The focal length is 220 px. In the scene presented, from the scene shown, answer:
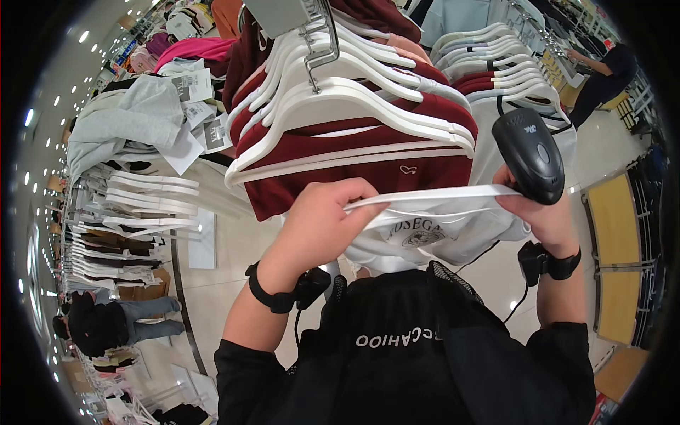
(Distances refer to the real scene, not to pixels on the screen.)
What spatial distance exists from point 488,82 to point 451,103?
0.995 ft

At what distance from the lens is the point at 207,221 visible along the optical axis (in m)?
1.542

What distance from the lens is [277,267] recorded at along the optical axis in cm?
22.4

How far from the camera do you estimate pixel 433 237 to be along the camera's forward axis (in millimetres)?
389

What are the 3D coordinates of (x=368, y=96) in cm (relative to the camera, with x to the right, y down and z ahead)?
(2.0, -10.8, 17.0)

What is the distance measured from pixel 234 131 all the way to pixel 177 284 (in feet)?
6.856

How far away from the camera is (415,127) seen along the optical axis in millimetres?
207

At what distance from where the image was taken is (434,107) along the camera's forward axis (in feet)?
0.718

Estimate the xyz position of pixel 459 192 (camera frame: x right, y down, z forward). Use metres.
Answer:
(0.121, -0.028, 0.208)

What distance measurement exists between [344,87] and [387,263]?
1.013 feet

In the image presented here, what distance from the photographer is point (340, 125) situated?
28.9cm

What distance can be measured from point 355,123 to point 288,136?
4.10 inches

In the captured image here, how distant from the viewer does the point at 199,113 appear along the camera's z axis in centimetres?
33.2

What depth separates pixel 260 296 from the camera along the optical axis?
236mm

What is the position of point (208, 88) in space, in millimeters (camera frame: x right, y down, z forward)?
(-293, -277, 334)

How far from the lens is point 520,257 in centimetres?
21.6
